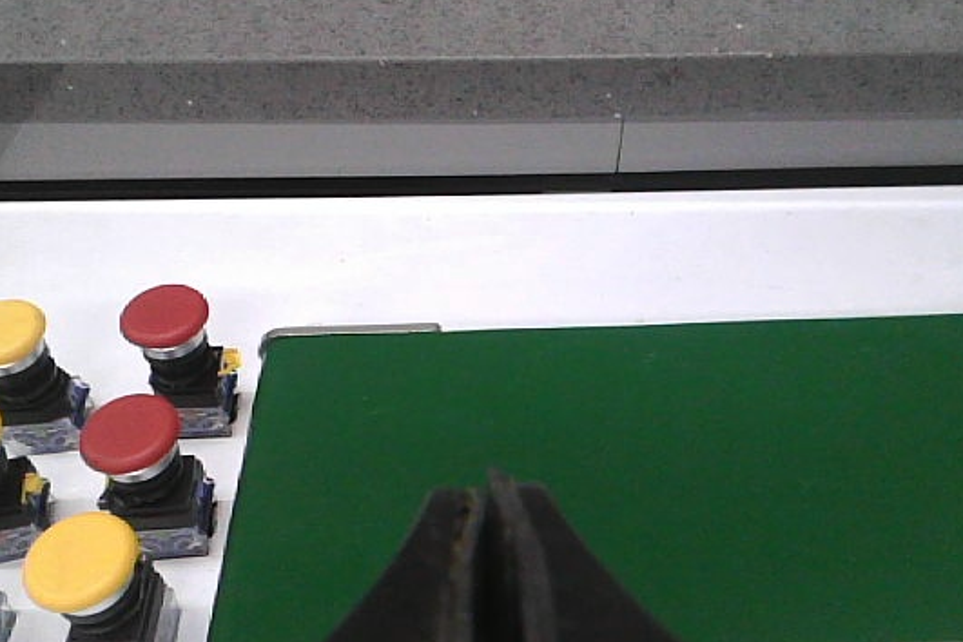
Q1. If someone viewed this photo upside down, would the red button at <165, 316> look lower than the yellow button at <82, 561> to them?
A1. yes

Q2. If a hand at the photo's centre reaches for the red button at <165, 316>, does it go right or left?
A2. left

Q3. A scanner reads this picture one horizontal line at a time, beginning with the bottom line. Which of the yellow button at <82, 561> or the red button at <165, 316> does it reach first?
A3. the yellow button

